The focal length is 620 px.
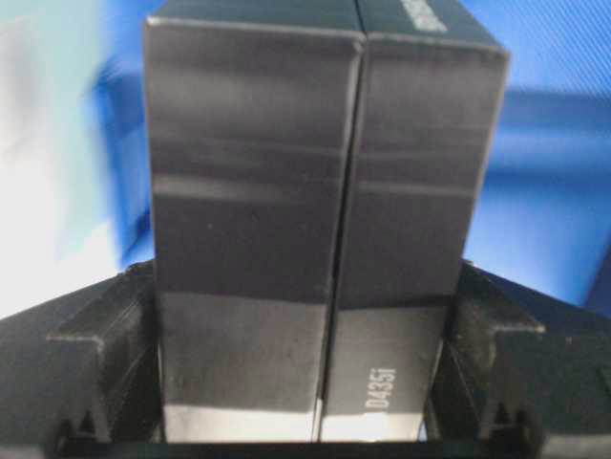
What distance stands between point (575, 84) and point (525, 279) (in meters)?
0.082

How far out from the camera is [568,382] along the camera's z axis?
0.080 m

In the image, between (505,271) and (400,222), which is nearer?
(400,222)

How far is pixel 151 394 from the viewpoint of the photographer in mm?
123

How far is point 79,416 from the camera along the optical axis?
87mm

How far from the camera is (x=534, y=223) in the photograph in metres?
0.247

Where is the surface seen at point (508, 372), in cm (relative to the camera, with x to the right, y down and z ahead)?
(2.9, 1.9, 8.7)

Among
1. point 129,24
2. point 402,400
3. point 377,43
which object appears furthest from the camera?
point 129,24

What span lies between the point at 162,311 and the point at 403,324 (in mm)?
42

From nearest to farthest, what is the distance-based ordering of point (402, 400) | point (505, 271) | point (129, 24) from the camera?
point (402, 400) < point (129, 24) < point (505, 271)

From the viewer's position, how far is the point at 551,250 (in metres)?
0.252

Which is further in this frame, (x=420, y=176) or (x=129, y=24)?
(x=129, y=24)

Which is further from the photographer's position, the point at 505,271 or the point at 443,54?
the point at 505,271

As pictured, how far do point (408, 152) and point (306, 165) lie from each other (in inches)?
0.59

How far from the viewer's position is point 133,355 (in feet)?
0.355

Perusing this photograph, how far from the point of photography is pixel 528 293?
11.1cm

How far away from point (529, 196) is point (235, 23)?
0.188 meters

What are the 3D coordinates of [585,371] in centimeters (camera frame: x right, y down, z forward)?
(3.7, 1.7, 8.1)

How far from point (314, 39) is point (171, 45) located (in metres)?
0.019

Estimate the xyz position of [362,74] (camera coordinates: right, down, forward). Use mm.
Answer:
(8, -22, 84)

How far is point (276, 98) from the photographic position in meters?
0.086

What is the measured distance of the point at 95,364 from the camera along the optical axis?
0.092 m

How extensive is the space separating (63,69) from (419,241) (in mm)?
138
